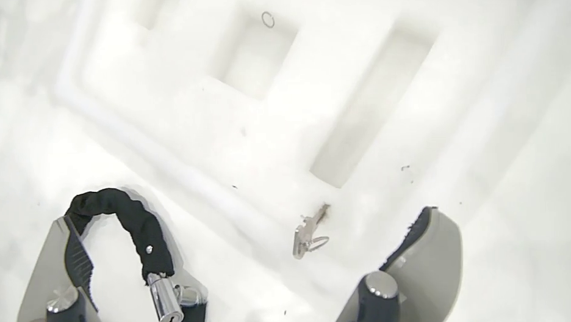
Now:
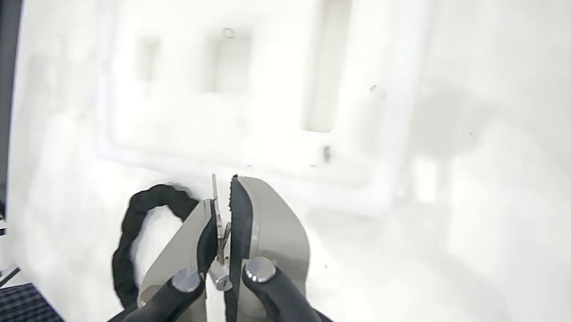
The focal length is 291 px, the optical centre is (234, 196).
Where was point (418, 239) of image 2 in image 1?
hidden
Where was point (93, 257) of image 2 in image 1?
[20, 251]
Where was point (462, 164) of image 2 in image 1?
hidden
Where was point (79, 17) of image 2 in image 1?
out of view
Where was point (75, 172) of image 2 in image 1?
[13, 151]
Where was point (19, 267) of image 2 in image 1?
out of view
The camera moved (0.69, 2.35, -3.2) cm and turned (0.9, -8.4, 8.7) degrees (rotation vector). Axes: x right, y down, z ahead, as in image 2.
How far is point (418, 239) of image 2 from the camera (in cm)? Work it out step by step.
In image 1: hidden, so can't triangulate
Depth ≈ 20.8 cm
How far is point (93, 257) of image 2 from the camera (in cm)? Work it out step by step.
In image 1: (20, 251)
Lens distortion: too large to triangulate
Depth ≈ 43.3 cm
